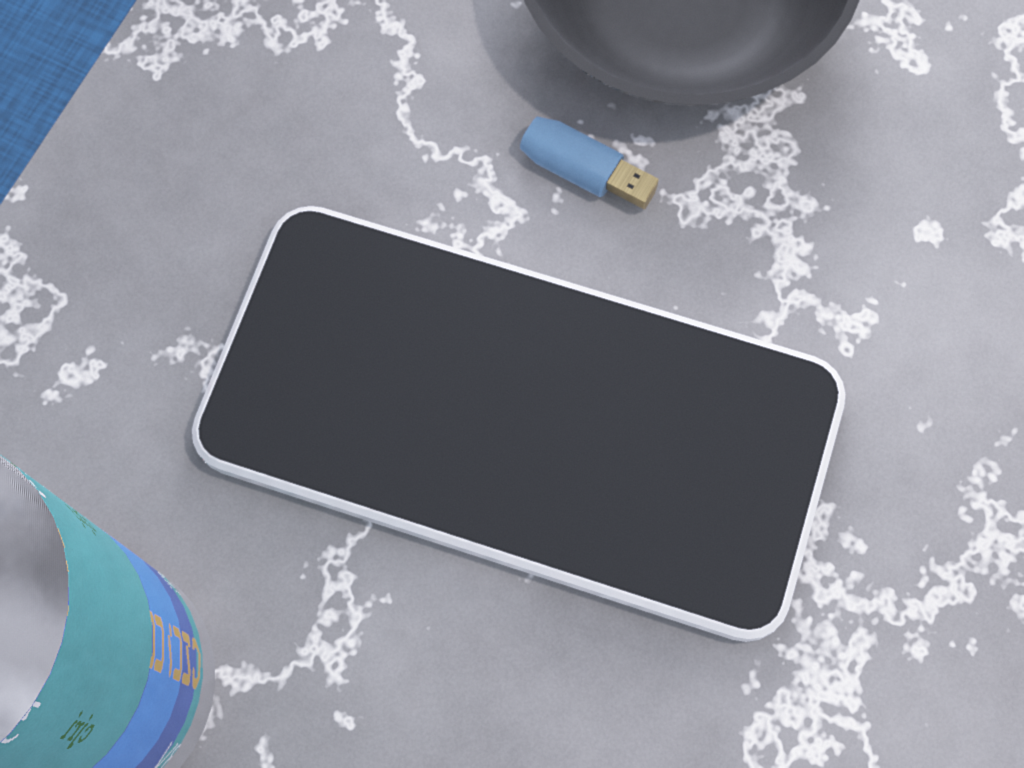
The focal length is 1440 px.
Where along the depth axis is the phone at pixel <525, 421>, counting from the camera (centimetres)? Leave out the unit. 37.1
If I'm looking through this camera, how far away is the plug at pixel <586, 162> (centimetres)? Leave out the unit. 39.2
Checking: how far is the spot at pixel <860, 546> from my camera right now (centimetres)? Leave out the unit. 36.9
